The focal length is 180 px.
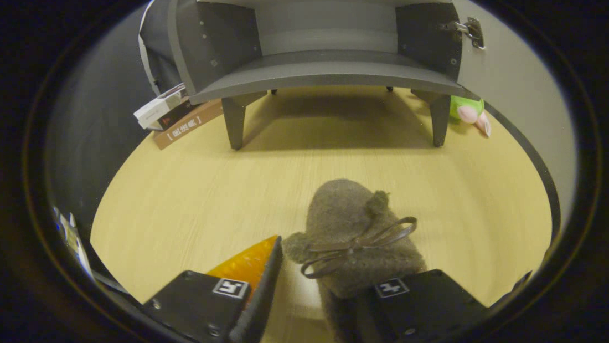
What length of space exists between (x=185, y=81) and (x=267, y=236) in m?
0.245

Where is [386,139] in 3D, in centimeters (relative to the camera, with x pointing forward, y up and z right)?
(27.5, 6.1, 13.5)

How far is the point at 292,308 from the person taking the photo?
0.378 feet

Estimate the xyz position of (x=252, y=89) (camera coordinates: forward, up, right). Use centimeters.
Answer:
(18.2, 10.7, -5.9)

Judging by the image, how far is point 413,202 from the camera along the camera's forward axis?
0.603 ft

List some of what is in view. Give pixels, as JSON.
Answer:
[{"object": "shoe cabinet", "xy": [326, 39]}, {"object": "wooden floor", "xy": [182, 199]}, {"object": "plush toy", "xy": [470, 111]}, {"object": "thin bow", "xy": [359, 243]}]

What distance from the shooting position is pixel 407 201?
0.186m

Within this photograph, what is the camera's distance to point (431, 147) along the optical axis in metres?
0.252

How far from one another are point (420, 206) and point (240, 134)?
0.940ft

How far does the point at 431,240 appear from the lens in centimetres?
14.4

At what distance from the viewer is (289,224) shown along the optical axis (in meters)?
0.184

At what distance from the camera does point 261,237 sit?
0.568ft

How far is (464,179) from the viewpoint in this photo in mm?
196

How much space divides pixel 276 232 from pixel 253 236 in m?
0.025
